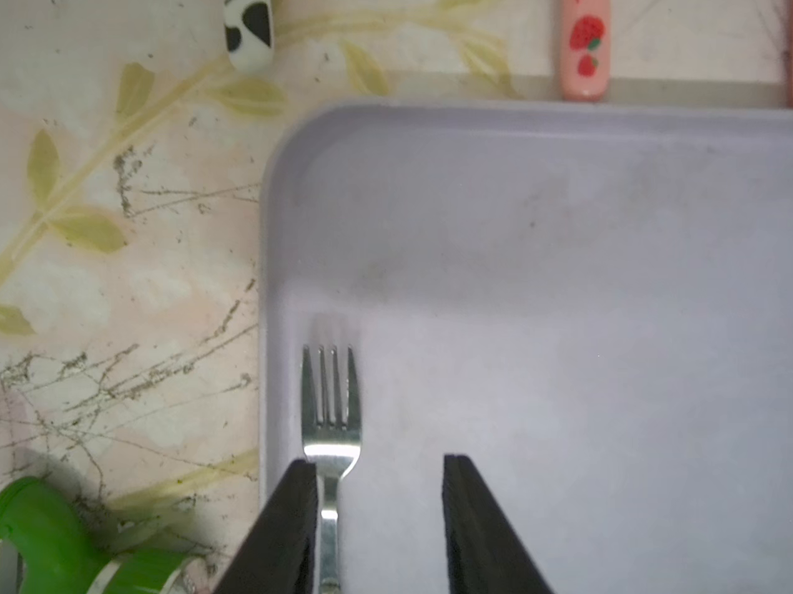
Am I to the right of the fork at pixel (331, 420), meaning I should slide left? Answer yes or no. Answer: yes
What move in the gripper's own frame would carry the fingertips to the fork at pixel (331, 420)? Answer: 0.8 inches to the left, 1.7 inches down and 2.2 inches forward
